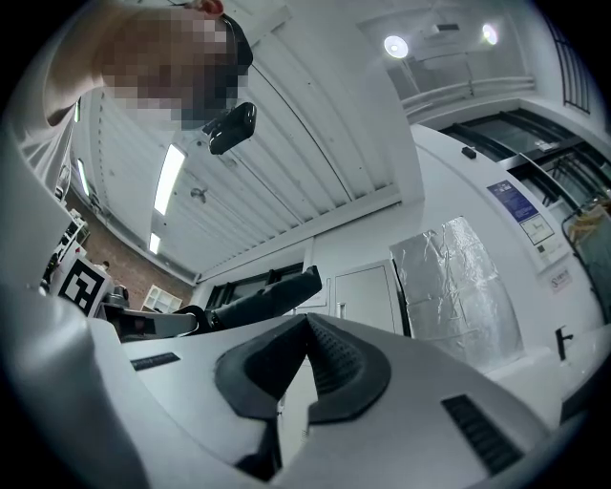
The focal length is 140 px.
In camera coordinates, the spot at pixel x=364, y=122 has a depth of 96 centimeters.
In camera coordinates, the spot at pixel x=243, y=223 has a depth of 204 centimeters.
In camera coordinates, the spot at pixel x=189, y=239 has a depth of 256 centimeters.
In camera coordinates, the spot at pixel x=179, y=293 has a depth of 364 centimeters.
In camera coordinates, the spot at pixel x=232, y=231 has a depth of 221 centimeters.
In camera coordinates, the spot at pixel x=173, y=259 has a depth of 354 centimeters.
